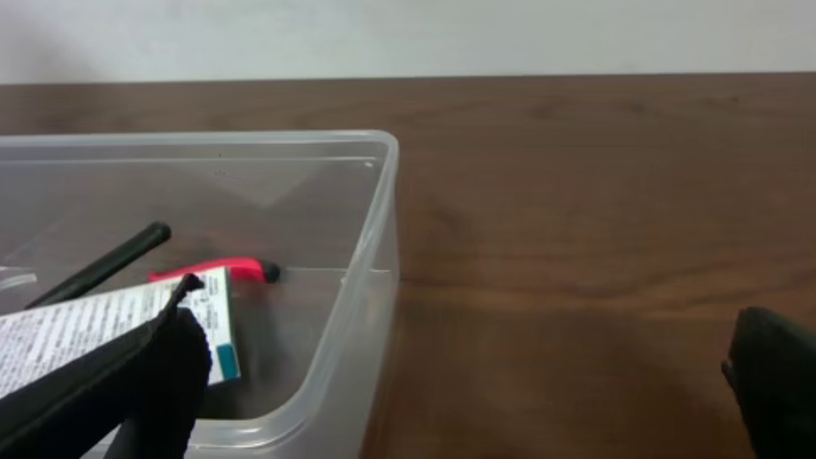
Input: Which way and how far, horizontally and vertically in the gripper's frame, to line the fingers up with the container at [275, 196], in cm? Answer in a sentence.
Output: It's 11.6 cm to the left and 9.1 cm down in the gripper's frame.
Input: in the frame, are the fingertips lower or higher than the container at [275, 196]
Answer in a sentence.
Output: In the frame, the fingertips appear lower than the container at [275, 196].
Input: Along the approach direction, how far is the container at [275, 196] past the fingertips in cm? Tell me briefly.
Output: 22.0 cm or so.
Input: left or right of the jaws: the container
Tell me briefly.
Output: Left, as far as I can tell.
